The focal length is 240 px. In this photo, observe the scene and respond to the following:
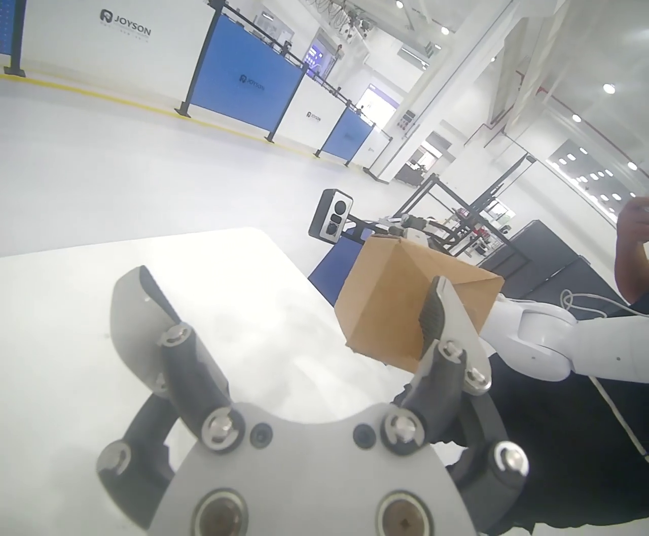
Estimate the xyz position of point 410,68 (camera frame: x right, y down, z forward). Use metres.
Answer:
(2.143, -4.479, 5.226)

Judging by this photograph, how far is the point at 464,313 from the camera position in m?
0.106

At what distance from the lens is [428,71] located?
465.8 centimetres

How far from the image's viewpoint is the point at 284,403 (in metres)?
0.420

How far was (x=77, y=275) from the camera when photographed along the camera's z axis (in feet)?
1.207

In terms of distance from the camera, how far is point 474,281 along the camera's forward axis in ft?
0.510

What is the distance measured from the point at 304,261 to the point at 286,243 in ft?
0.759

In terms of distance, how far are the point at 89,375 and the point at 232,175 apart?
247.1cm

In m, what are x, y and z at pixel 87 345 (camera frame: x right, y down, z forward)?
(-0.313, 0.107, 0.316)

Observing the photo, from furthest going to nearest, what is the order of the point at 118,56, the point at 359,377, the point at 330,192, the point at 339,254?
1. the point at 118,56
2. the point at 339,254
3. the point at 359,377
4. the point at 330,192

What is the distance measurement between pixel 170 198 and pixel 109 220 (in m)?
0.481

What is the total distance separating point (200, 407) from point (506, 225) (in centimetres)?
716.3

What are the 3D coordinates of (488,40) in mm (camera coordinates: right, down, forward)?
(3041, -3993, 3862)

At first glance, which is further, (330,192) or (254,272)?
(254,272)

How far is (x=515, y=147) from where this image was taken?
5434mm

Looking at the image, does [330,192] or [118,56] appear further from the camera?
[118,56]

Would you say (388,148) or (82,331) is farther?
(388,148)

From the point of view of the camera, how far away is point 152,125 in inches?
87.90

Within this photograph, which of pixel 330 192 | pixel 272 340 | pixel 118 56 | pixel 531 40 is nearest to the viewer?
pixel 330 192

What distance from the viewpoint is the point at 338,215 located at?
318 mm

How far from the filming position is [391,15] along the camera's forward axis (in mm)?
4475

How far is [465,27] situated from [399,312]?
6353 millimetres

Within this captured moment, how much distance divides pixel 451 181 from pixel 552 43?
10.350 ft
